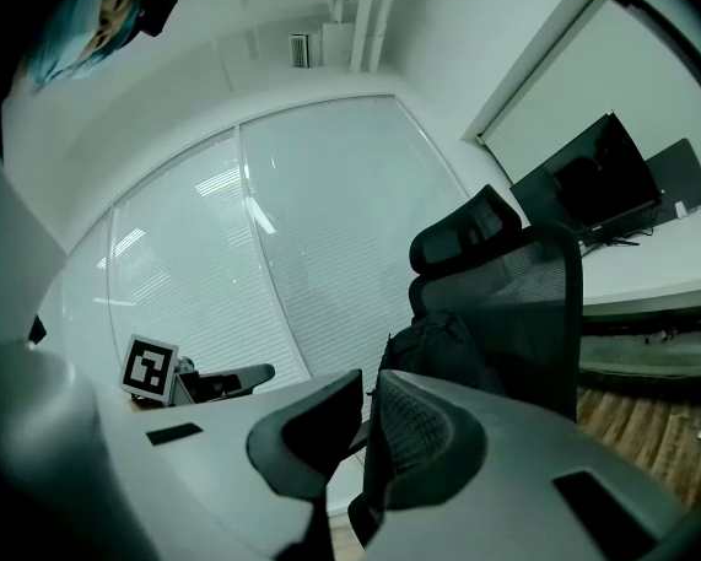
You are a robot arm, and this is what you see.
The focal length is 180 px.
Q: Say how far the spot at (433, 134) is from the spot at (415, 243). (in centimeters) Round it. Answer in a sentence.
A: The distance separating the spot at (433, 134) and the spot at (415, 243) is roughly 108 centimeters.
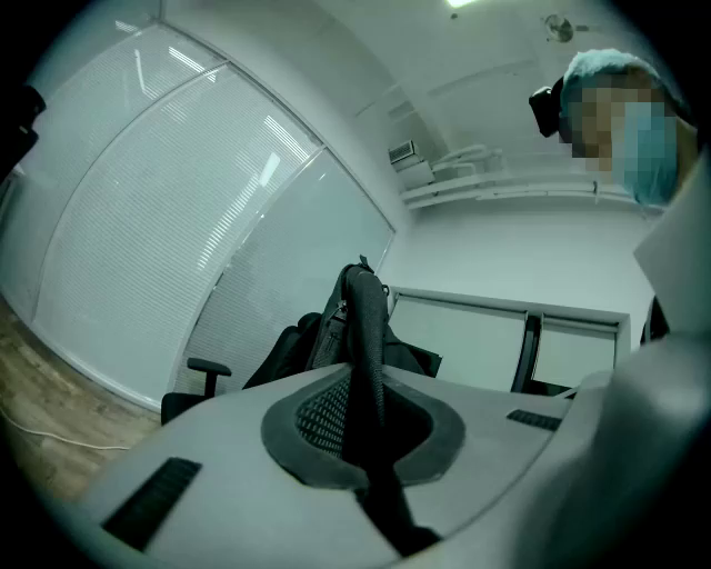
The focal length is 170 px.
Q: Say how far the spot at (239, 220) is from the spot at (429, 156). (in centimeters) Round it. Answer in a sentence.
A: The distance separating the spot at (239, 220) and the spot at (429, 156) is roughly 241 centimeters.
